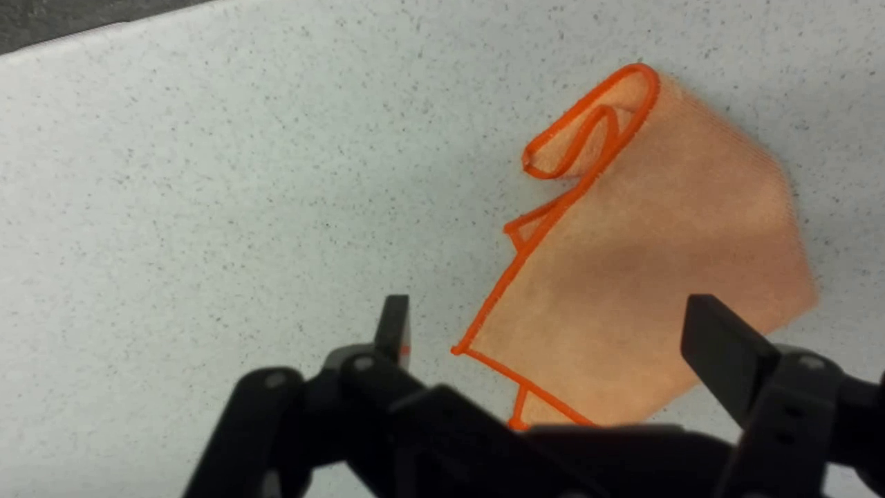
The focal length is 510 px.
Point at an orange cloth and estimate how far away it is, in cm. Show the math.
Location: (680, 229)
Endpoints: (489, 365), (762, 151)
Size in the image = √((762 - 489)² + (365 - 151)²) = 347 px
True size ≈ 18.6 cm
Depth = focal length · true size / size in the image = 510 · 18.6 / 347 = 27.3 cm
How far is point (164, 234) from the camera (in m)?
0.287
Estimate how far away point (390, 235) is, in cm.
28.2
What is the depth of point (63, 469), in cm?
35.8
